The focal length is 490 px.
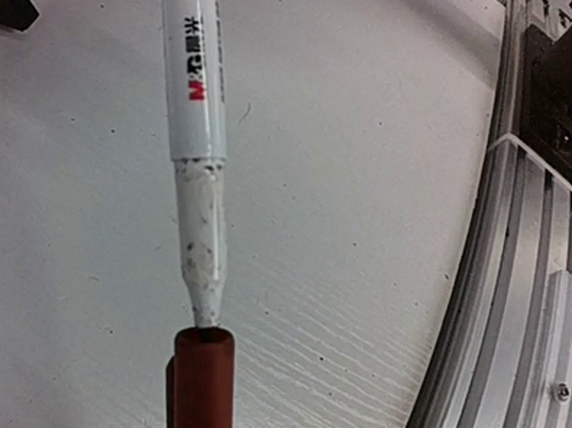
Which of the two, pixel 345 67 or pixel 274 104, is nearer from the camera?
pixel 274 104

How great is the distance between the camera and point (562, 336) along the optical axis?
268 mm

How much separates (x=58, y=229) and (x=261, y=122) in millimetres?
122

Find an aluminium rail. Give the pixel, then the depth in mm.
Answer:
(524, 320), 260 mm

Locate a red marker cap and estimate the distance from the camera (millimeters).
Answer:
(200, 399), 80 millimeters

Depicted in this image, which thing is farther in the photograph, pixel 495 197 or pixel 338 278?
pixel 495 197

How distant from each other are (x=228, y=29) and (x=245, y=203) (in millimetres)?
123

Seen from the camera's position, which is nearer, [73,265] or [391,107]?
[73,265]

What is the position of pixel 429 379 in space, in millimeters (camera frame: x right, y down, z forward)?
(72, 80, 228)

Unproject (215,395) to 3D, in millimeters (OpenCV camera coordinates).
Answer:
(-12, 32, 81)

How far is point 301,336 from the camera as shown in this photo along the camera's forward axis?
0.213m

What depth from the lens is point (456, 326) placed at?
0.246 m

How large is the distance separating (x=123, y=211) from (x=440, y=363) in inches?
6.67

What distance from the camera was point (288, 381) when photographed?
20.0 centimetres

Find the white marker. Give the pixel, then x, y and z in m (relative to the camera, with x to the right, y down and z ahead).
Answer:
(193, 44), at (-0.014, -0.028, 0.076)

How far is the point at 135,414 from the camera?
0.555 ft

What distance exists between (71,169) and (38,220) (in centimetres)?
2.9

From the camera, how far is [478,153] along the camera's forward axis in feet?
1.085

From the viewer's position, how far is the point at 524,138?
34.4 centimetres

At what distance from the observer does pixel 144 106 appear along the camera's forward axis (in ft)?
0.777
